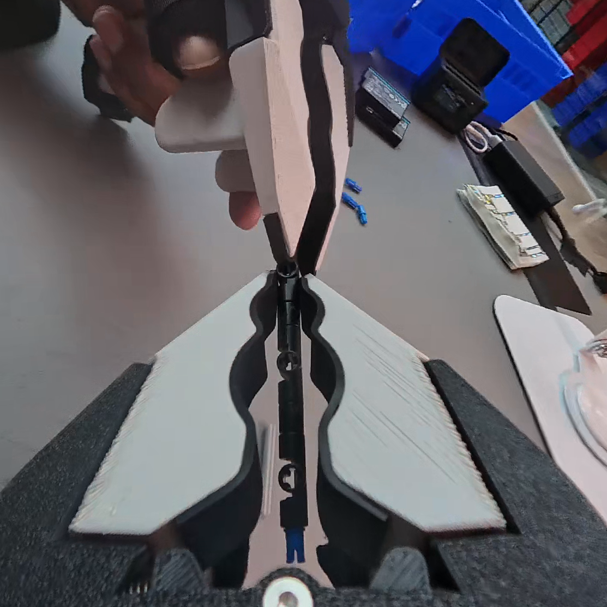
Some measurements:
(1) Tell me the distance between the camera and pixel [100, 69]. Don't use digits.
Solution: One hundred ninety-nine millimetres.
(2) Which is closer: pixel [535, 424], pixel [239, 365]?
Solution: Pixel [239, 365].
(3) Looking at this photo, what's the depth of pixel [126, 194]? Don't use digits.
Solution: Two hundred thirty-three millimetres.
